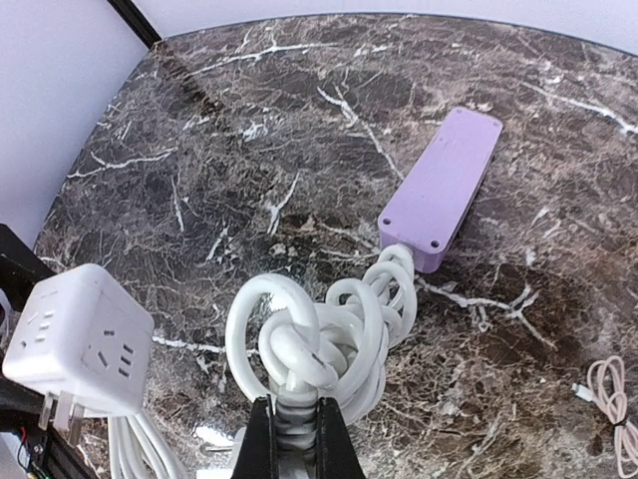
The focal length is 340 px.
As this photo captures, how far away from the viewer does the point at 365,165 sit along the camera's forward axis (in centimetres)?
32.2

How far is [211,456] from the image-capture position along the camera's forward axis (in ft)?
0.85

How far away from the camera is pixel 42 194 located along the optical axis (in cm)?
50.7

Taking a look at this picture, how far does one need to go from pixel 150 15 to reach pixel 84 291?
726 millimetres

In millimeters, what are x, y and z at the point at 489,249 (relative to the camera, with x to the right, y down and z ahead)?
(148, 8, 255)

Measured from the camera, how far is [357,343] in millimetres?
105

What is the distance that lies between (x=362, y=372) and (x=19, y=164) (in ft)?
2.22

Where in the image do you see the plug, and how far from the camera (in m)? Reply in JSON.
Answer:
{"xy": [62, 408], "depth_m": 0.110}

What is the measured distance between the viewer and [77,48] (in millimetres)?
497

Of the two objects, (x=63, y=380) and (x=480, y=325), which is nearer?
(x=63, y=380)

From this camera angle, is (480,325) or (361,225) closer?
(480,325)

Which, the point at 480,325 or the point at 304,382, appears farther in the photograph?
the point at 480,325

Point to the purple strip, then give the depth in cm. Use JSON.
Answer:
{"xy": [444, 184], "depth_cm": 23.8}

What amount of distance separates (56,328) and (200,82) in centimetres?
46.1

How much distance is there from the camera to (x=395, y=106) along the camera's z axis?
33.8 cm

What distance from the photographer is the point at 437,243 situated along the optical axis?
218 millimetres

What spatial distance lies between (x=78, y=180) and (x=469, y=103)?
23.69 inches

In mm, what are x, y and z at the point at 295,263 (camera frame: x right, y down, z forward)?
(-13, 21, 306)

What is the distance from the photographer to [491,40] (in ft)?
1.10
